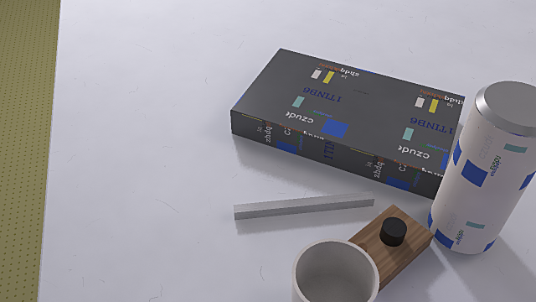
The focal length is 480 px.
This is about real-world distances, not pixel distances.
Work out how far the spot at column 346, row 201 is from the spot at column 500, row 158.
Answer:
approx. 13.4 cm
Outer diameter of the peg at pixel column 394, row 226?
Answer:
approx. 1.8 cm
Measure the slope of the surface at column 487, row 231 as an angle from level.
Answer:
approx. 90°
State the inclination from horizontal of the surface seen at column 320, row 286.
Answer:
approx. 0°
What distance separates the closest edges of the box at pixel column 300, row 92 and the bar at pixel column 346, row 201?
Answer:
approx. 2.1 cm
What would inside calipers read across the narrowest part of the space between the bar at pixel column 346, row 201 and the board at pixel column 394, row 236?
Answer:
approx. 1.5 cm
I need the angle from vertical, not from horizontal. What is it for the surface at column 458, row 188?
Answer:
approx. 0°
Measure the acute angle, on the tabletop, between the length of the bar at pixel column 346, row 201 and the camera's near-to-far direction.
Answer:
approx. 82°
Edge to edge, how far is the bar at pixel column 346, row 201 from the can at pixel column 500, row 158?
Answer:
approx. 4.5 cm
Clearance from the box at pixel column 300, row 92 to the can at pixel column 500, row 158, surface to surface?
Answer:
approx. 0.7 cm
